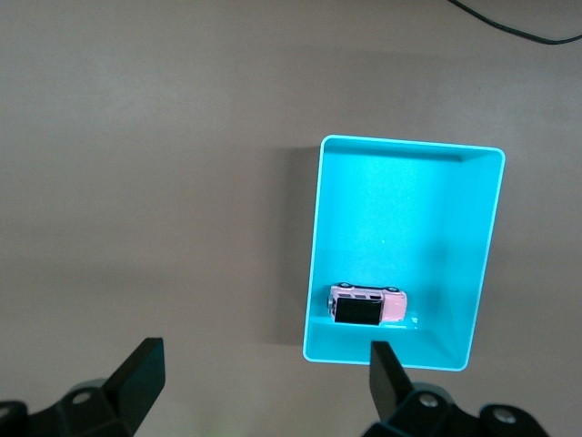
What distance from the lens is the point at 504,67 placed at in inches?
20.79

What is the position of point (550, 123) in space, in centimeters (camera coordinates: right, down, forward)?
(39.9, -15.0, 54.0)

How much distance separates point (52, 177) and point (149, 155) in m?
0.165

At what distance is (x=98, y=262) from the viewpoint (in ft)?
1.919

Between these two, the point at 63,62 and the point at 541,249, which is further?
the point at 541,249

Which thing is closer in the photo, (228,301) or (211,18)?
(211,18)

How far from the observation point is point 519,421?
93mm

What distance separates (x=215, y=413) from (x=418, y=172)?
0.548 m

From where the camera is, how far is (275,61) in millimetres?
531

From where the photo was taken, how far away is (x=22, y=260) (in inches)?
23.07

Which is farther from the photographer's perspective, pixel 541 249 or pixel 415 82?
pixel 541 249

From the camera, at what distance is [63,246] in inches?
22.88

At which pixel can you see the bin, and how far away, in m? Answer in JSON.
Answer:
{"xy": [481, 256], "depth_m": 0.487}

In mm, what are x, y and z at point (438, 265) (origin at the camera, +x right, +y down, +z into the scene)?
(240, 75, 580)

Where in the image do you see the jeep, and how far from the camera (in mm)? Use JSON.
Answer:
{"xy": [367, 304], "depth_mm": 527}

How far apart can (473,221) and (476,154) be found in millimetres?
97

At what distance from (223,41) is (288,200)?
26.0 centimetres

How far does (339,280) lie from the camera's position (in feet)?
1.926

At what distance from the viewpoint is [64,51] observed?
0.531m
